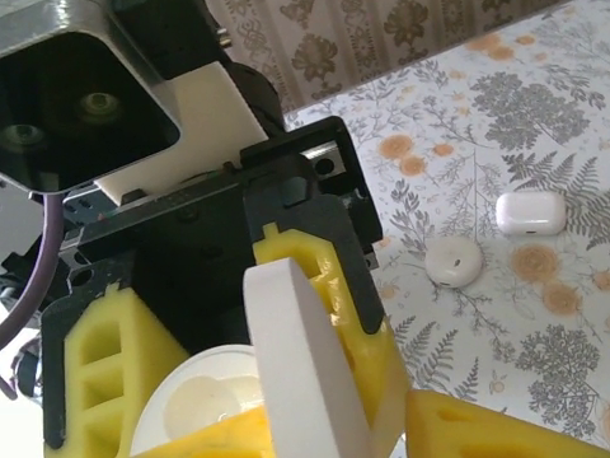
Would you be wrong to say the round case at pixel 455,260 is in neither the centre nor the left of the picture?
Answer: No.
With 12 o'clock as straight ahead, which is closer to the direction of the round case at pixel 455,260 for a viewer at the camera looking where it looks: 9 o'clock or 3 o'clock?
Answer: 3 o'clock.
